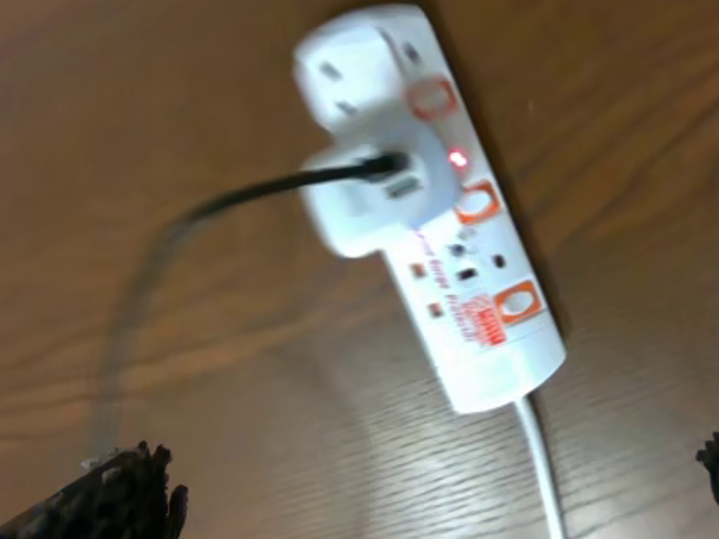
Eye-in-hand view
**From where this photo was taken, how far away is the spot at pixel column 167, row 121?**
34.0cm

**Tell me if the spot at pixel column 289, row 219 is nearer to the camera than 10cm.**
nope

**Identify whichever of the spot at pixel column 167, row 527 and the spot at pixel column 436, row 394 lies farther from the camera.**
the spot at pixel column 436, row 394

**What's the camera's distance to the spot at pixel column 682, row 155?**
26.5cm

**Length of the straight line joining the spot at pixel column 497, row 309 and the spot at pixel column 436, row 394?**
7.4cm

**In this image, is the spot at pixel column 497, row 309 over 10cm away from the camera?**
yep

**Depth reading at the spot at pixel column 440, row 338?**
28.9cm

